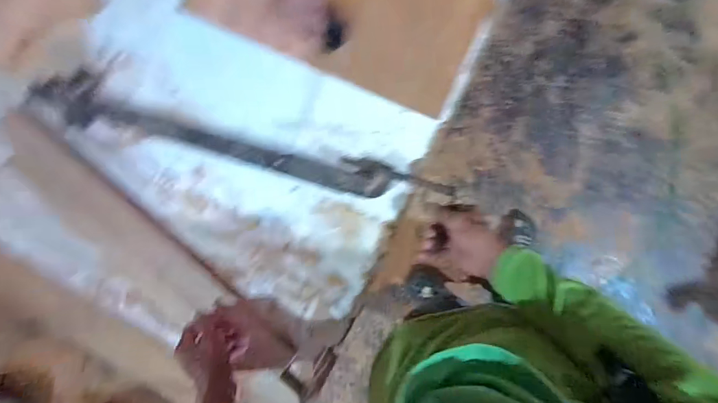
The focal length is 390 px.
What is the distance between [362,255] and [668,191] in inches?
49.24

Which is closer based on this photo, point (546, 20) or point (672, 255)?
point (672, 255)

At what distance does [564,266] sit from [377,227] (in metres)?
1.034

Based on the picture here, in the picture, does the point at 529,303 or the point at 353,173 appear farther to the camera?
the point at 353,173

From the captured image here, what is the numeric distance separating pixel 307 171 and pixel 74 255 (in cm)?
78.5

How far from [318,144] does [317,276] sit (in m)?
0.226

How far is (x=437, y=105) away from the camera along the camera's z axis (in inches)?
25.16

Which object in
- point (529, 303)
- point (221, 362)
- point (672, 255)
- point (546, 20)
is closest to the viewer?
point (529, 303)

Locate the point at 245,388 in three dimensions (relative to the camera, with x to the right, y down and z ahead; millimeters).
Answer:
(-177, 297, 645)

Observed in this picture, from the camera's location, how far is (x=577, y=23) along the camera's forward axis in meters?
1.388

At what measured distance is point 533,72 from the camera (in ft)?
4.541

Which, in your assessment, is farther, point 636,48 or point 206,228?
point 636,48

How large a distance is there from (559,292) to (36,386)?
2.016 meters

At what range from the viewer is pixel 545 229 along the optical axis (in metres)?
1.392

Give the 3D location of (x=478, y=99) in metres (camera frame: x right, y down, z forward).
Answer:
(0.438, -0.373, 1.401)

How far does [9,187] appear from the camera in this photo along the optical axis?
895mm

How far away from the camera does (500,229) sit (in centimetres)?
137.9

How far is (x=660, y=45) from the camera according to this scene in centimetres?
132.0

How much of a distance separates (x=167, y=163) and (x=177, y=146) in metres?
0.036

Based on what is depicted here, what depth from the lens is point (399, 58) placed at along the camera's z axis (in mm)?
639

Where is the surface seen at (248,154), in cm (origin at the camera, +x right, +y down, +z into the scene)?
(-18.7, -8.1, 69.8)

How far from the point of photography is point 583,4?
1363mm

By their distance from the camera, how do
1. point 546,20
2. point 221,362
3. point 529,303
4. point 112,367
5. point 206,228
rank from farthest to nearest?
point 112,367, point 546,20, point 206,228, point 221,362, point 529,303
